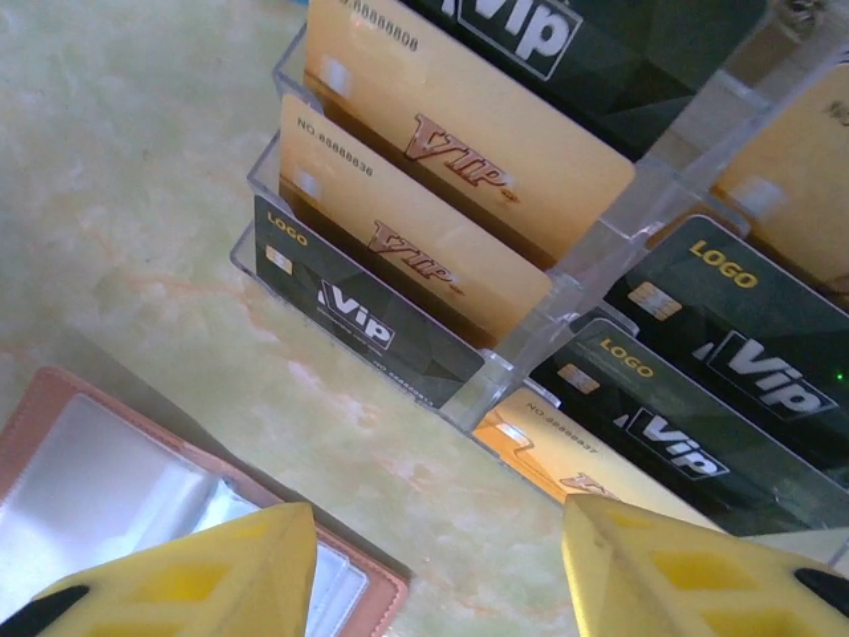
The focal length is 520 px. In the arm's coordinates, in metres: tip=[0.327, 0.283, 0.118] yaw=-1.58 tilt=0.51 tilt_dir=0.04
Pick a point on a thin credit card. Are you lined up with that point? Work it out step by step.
Thin credit card: pixel (617, 388)
Spot straight below the gripper: (444, 436)
Gap right in the picture ≈ 0.050 m
Gap up in the picture ≈ 0.019 m
Picture right, in the arm's axes = (cos(yaw), sin(yaw)) = (cos(-1.58), sin(-1.58)) = (-0.009, -1.000)
Picture up, in the arm's axes = (-sin(yaw), cos(yaw)) = (1.000, -0.009)
Move = gap right × picture right + gap up × picture up = 0.050 × (-0.009, -1.000) + 0.019 × (1.000, -0.009) = (0.019, -0.050) m
Target = tip + move = (0.327, 0.283) + (0.019, -0.050) = (0.346, 0.233) m
Distance to move = √(0.019² + (-0.050)²) = 0.053 m
Lined up (within 0.02 m)? 0.053 ≥ 0.02, so no
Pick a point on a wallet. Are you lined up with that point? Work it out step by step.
Wallet: pixel (101, 485)
Spot straight below the gripper: (444, 436)
Gap right in the picture ≈ -0.127 m
Gap up in the picture ≈ -0.013 m
Picture right, in the arm's axes = (cos(yaw), sin(yaw)) = (cos(-1.58), sin(-1.58)) = (-0.009, -1.000)
Picture up, in the arm's axes = (-sin(yaw), cos(yaw)) = (1.000, -0.009)
Move = gap right × picture right + gap up × picture up = -0.127 × (-0.009, -1.000) + (-0.013) × (1.000, -0.009) = (-0.012, 0.127) m
Target = tip + move = (0.327, 0.283) + (-0.012, 0.127) = (0.315, 0.410) m
Distance to move = √((-0.012)² + 0.127²) = 0.128 m
Lined up (within 0.02 m)? 0.128 ≥ 0.02, so no
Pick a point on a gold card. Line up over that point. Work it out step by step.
Gold card: pixel (453, 268)
Spot straight below the gripper: (444, 436)
Gap right in the picture ≈ 0.006 m
Gap up in the picture ≈ 0.054 m
Picture right, in the arm's axes = (cos(yaw), sin(yaw)) = (cos(-1.58), sin(-1.58)) = (-0.009, -1.000)
Picture up, in the arm's axes = (-sin(yaw), cos(yaw)) = (1.000, -0.009)
Move = gap right × picture right + gap up × picture up = 0.006 × (-0.009, -1.000) + 0.054 × (1.000, -0.009) = (0.054, -0.006) m
Target = tip + move = (0.327, 0.283) + (0.054, -0.006) = (0.381, 0.277) m
Distance to move = √(0.054² + (-0.006)²) = 0.054 m
Already lined up (within 0.02 m)? 0.054 ≥ 0.02, so no
